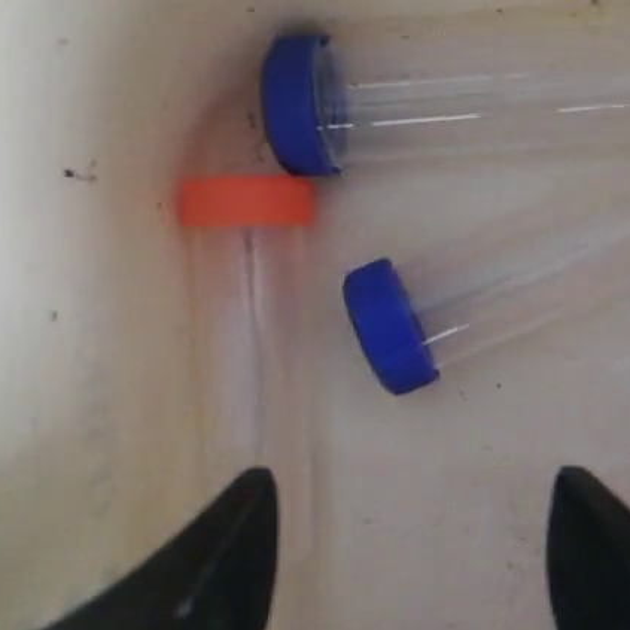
<question>What width must the gripper clear to close on the orange-capped tube located at <243, 200> (meters)? Just the number.</question>
<answer>0.014</answer>
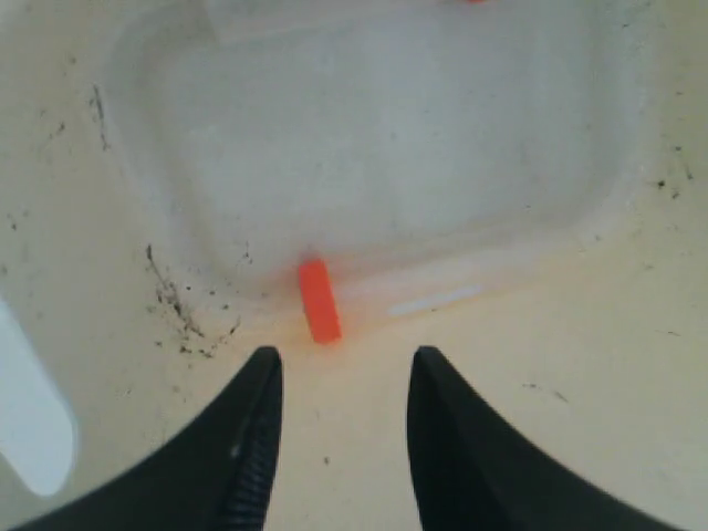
<question>What width must the gripper clear to close on the orange cap located at <319, 301> (meters)? Just the number.</question>
<answer>0.013</answer>
